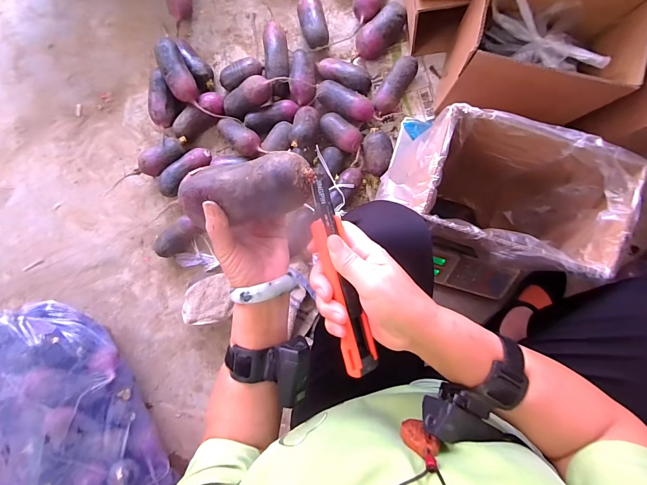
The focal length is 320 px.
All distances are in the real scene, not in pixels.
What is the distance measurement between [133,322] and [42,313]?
180 millimetres

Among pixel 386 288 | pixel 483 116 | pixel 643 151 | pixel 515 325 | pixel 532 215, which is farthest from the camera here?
pixel 643 151

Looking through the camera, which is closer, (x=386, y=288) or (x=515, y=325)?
(x=386, y=288)

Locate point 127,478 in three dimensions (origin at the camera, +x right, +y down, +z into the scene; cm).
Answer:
(-39.9, 48.3, 67.6)

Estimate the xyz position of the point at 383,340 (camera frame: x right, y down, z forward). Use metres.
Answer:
(0.054, 0.088, 0.285)

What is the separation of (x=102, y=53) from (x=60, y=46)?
0.11m

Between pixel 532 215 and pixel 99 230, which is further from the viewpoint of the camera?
pixel 99 230

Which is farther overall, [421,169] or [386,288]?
[421,169]

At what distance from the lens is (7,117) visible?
33.64 inches

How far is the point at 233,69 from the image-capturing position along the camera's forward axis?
2.389 feet

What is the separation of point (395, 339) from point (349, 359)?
0.145 feet

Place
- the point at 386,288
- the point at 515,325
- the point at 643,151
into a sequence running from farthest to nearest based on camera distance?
the point at 643,151 → the point at 515,325 → the point at 386,288

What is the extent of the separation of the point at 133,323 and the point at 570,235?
93.6cm

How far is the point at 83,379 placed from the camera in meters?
0.68

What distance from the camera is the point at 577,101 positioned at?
1.754 feet

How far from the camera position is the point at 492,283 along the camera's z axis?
698 mm

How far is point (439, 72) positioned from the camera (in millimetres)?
726

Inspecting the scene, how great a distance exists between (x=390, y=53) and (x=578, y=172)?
51.4 cm

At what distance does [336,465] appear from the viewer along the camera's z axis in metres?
0.24

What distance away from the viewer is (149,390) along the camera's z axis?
2.678 ft

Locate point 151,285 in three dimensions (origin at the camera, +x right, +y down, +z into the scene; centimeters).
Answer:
(-42.5, 10.7, 81.5)

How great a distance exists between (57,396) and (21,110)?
0.71 metres

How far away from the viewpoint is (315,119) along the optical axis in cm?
69.7
